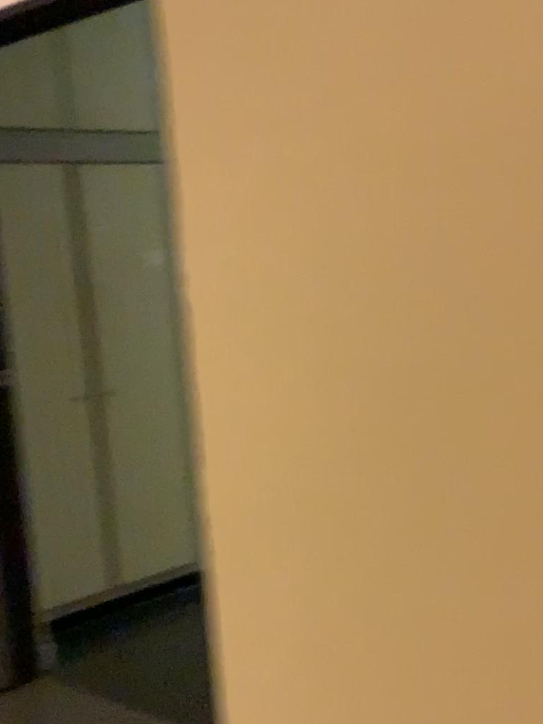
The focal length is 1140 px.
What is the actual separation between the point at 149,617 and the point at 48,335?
1179mm

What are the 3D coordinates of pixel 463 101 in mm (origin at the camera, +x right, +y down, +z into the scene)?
(128, -173, 767)

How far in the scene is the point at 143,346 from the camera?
15.1 ft

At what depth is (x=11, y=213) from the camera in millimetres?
4450

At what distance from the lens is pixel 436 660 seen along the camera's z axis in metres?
0.86

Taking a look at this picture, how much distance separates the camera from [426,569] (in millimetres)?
856

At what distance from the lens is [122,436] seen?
4.49 m

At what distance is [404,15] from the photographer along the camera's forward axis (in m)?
0.80

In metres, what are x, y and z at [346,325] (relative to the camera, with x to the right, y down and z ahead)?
(0.06, -0.03, 0.87)

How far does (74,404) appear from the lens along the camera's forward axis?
14.2ft

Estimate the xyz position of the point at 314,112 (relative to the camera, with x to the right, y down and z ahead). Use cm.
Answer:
(3, -19, 87)

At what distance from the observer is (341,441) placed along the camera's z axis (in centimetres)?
89

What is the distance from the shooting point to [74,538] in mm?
4224
